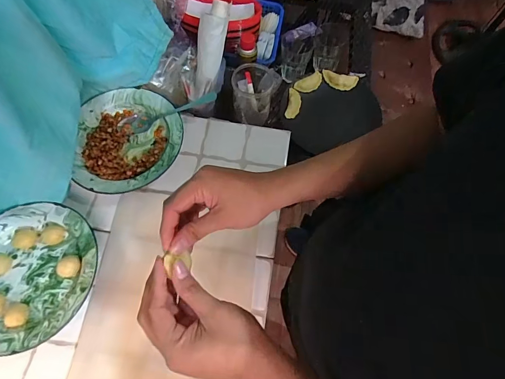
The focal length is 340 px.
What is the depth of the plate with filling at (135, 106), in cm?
63.7
